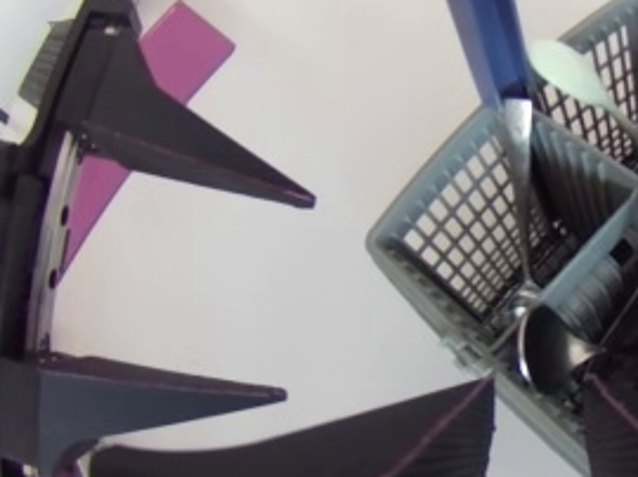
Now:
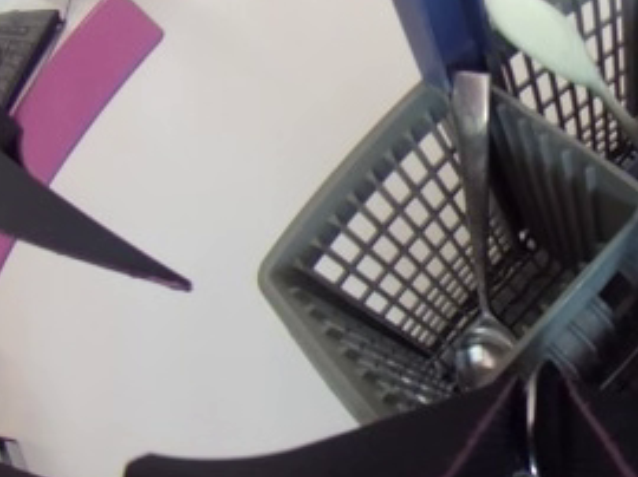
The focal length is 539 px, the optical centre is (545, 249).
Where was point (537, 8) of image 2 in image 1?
[562, 51]
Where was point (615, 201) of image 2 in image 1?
[619, 188]
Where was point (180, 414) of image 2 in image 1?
[260, 373]
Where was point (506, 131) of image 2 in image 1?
[543, 141]
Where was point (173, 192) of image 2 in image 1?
hidden
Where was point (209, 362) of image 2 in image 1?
[288, 328]
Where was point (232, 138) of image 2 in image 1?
[306, 141]
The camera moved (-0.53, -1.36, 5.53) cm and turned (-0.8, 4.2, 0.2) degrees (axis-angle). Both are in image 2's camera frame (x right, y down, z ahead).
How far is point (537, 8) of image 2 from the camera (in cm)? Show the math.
Match in image 1: (562, 51)
Lens distortion: too large to triangulate
Depth ≈ 12.6 cm
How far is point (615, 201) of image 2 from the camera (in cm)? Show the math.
Match in image 1: (619, 188)
Lens distortion: small
With the camera's turn undone = (619, 188) rotated by (0.8, -4.2, -0.2) degrees = (579, 181)
Disparity in x = 579 - 615 = -36 px
Pixels from centre = 579 - 545 = 34 px
Depth = (focal length · move right - pixels from centre · move ahead) / disparity = (539 · (-0.53) - 34 · 5.53) / (-36) = (-285.67 - 188.02) / (-36) = -473.69 / (-36) = 13.2 cm
